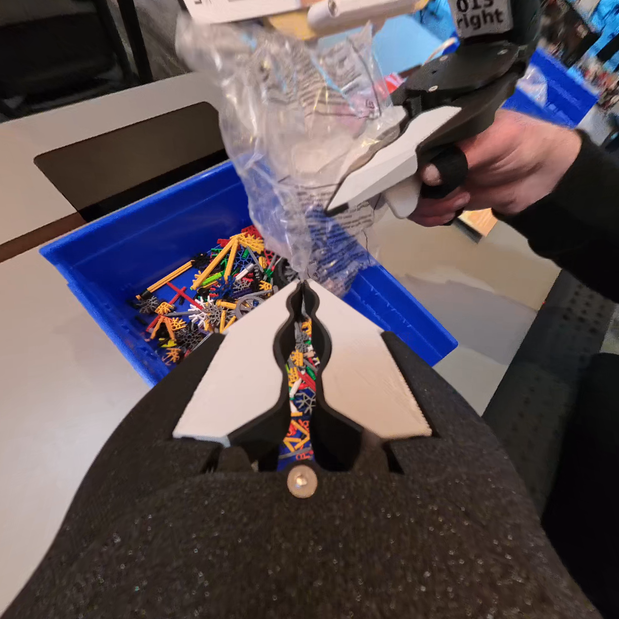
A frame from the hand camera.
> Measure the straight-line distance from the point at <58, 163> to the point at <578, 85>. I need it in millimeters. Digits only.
950
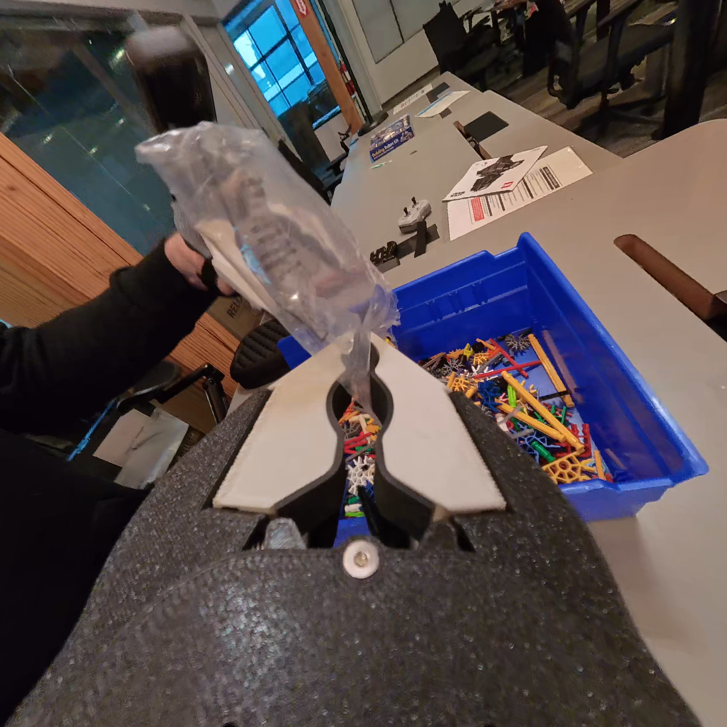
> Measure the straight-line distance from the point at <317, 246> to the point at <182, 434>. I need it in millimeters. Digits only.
2450
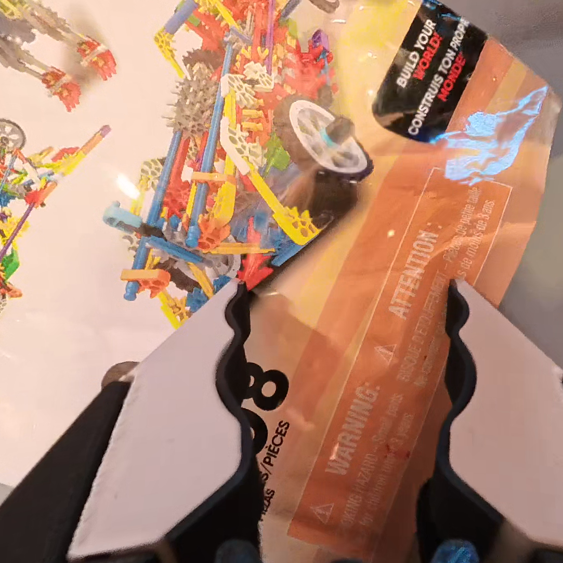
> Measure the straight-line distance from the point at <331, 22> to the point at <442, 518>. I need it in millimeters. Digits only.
194
